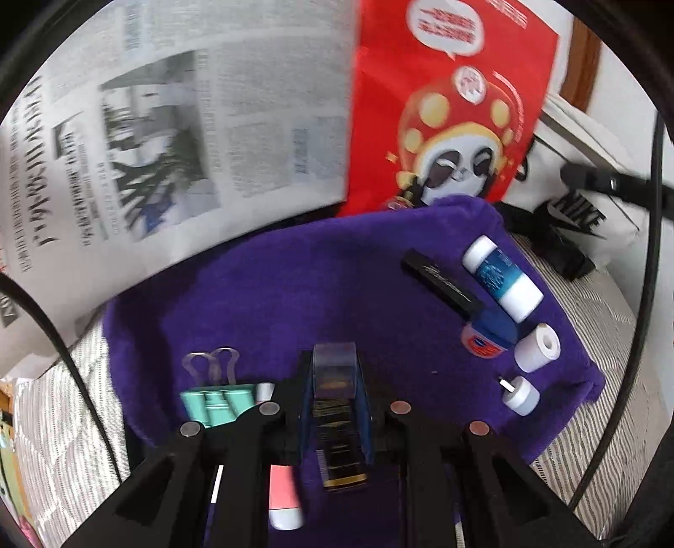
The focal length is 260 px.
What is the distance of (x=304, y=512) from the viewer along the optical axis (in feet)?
0.34

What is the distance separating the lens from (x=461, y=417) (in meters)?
0.14

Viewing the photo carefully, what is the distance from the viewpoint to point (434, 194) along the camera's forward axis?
0.689 ft

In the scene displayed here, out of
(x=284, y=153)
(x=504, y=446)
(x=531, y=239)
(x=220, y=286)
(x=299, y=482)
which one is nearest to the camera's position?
(x=504, y=446)

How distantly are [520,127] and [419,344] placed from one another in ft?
0.81

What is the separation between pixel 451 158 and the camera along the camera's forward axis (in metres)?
0.18

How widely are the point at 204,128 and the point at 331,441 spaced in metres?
0.19

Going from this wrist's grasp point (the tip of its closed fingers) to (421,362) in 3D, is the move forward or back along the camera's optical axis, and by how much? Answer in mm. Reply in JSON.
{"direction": "forward", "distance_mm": 31}

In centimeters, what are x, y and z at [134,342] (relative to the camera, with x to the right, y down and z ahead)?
(-12.4, 3.1, 12.4)

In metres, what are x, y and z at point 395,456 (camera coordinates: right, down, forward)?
(0.019, 0.050, 0.066)

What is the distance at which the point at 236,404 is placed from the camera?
0.404ft

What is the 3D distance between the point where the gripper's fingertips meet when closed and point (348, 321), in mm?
49

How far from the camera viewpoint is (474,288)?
20.0 cm

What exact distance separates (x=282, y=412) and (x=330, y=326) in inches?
3.91

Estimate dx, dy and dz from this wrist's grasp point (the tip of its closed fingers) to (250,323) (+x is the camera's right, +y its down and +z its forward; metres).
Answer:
(-0.056, -0.014, 0.038)

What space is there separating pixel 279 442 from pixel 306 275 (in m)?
0.14

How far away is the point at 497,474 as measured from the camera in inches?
1.95

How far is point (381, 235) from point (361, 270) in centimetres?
3.3

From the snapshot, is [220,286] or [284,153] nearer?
[284,153]

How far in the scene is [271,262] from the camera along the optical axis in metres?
0.18

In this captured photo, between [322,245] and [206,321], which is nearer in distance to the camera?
[206,321]

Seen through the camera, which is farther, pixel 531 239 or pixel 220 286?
pixel 531 239

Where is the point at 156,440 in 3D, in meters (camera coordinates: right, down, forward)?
(-0.097, 0.082, 0.100)

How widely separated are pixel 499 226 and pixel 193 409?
0.29m

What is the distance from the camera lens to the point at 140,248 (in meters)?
0.12

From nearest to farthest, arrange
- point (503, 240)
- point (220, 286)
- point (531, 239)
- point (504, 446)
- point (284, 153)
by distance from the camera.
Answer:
1. point (504, 446)
2. point (284, 153)
3. point (220, 286)
4. point (503, 240)
5. point (531, 239)

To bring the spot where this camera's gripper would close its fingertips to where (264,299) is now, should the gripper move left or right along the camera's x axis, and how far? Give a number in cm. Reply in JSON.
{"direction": "left", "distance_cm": 4.8}
